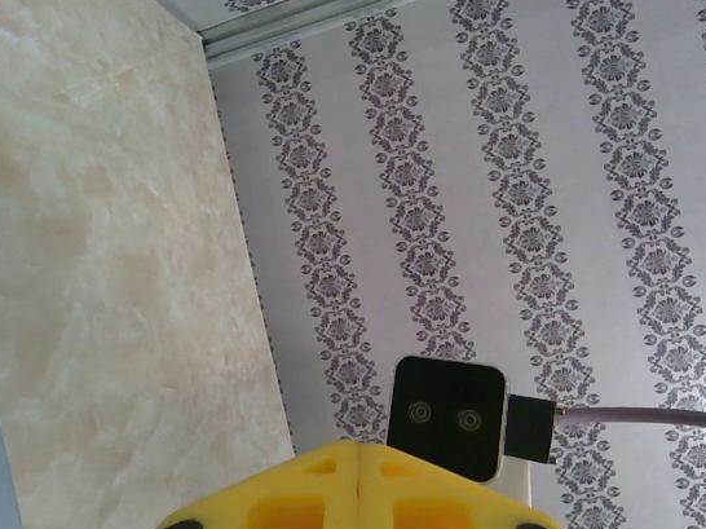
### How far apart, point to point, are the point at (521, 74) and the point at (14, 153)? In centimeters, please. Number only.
55.4

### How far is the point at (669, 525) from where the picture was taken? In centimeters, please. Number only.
60.5

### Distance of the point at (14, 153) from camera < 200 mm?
No.

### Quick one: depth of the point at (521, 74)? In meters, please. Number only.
0.635

